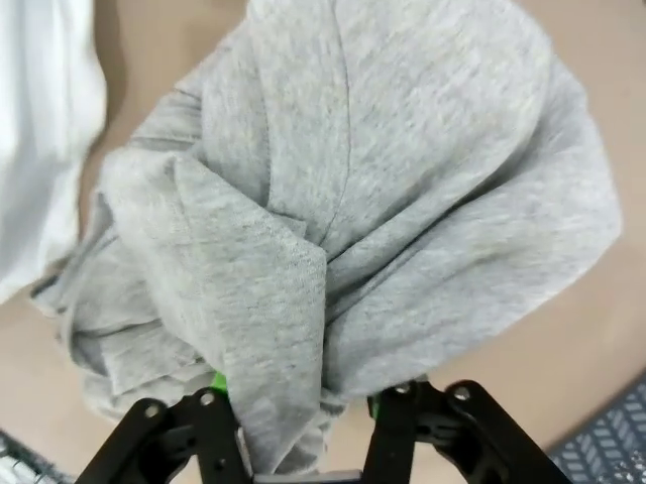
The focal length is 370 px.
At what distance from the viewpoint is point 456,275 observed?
93 millimetres

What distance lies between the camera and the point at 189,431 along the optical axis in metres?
0.09

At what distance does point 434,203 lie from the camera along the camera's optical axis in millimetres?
88

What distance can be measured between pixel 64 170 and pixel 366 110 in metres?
0.11

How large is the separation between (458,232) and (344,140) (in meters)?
0.04

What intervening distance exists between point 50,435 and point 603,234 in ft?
1.38

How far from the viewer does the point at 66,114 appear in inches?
3.52

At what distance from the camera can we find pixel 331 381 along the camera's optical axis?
0.11 m

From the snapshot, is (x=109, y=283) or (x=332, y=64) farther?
(x=109, y=283)

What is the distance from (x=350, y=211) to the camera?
8.9cm

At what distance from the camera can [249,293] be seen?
0.299 ft

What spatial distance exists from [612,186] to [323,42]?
10.2cm

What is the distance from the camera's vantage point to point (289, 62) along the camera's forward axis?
0.246 feet

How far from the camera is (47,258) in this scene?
0.439ft

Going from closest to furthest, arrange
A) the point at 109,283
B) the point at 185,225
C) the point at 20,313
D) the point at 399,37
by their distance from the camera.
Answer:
1. the point at 399,37
2. the point at 185,225
3. the point at 109,283
4. the point at 20,313

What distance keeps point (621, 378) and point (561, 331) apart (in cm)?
11.6

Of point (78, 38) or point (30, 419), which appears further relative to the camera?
point (30, 419)

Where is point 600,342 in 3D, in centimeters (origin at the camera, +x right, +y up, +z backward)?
(17.7, -5.8, -18.3)

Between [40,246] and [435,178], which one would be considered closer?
[435,178]

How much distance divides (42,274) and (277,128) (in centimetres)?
14.0

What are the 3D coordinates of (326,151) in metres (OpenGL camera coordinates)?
(0.001, 0.023, -0.082)

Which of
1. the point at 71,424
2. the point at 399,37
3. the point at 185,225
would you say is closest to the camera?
the point at 399,37

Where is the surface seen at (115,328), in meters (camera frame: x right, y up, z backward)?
(-0.088, -0.032, -0.136)
